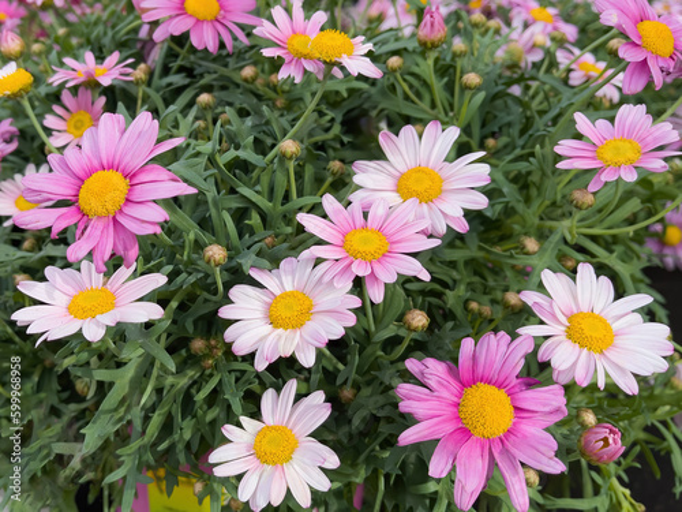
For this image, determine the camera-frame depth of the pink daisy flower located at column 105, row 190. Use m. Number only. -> 0.279
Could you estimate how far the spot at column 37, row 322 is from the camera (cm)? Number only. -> 28.8
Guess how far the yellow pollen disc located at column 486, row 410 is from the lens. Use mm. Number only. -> 278
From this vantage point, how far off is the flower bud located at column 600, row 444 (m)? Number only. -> 0.301
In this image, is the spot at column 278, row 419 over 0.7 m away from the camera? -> no
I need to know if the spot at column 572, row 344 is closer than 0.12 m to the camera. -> no
